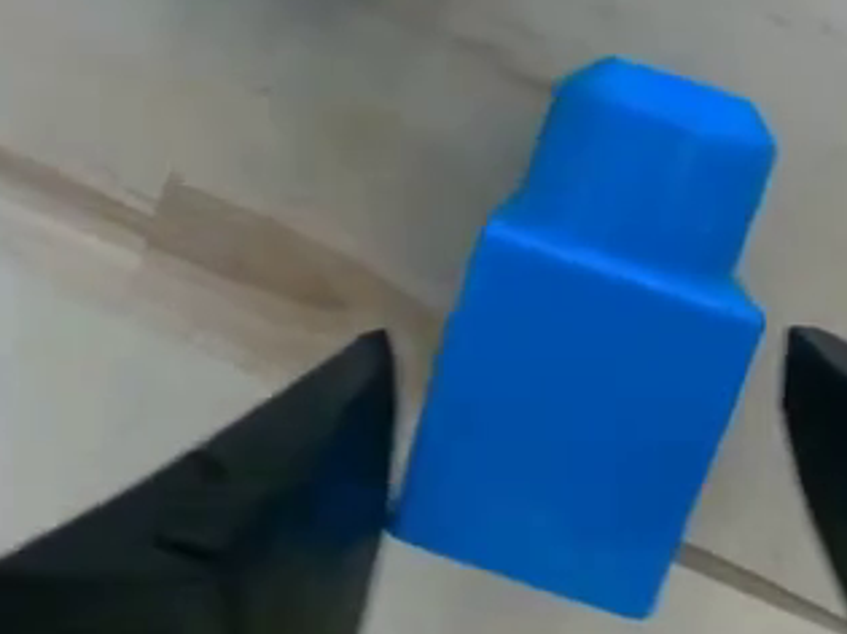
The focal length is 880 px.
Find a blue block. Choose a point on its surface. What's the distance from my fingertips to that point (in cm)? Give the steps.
Where the fingertips would meet: pixel (610, 381), depth ~ 10.9 cm
Blue block: pixel (598, 358), depth ~ 8.8 cm
Ahead = object depth - fingertip depth = 8.8 - 10.9 = -2.1 cm
Right of the fingertips ~ -0.3 cm
Down from the fingertips ~ -0.6 cm
Total distance = sqrt(ahead**2 + right**2 + down**2) = sqrt((-2.1)**2 + (-0.3)**2 + (-0.6)**2) = 2.2 cm
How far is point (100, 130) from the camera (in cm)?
12.6
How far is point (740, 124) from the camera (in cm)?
9.2
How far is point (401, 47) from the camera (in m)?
0.120
